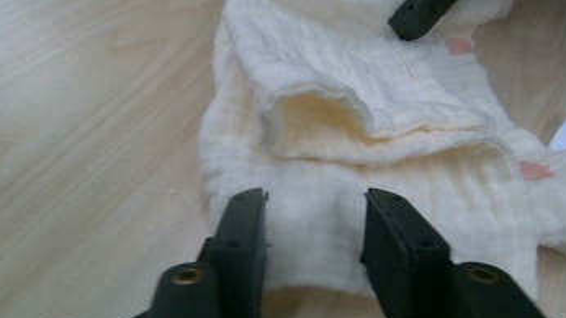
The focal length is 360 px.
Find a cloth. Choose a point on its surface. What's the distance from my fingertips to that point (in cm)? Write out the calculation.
Where the fingertips would meet: pixel (311, 218), depth: about 11.4 cm
Cloth: pixel (344, 122), depth: about 13.1 cm
Ahead = object depth - fingertip depth = 13.1 - 11.4 = 1.7 cm
Right of the fingertips: about 1.4 cm
Down from the fingertips: about -3.4 cm
Distance = sqrt(ahead^2 + right^2 + down^2) = sqrt(1.7^2 + 1.4^2 + (-3.4)^2) = 4.1 cm
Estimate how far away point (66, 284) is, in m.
0.116
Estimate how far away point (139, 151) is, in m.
0.142
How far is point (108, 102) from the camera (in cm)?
15.1
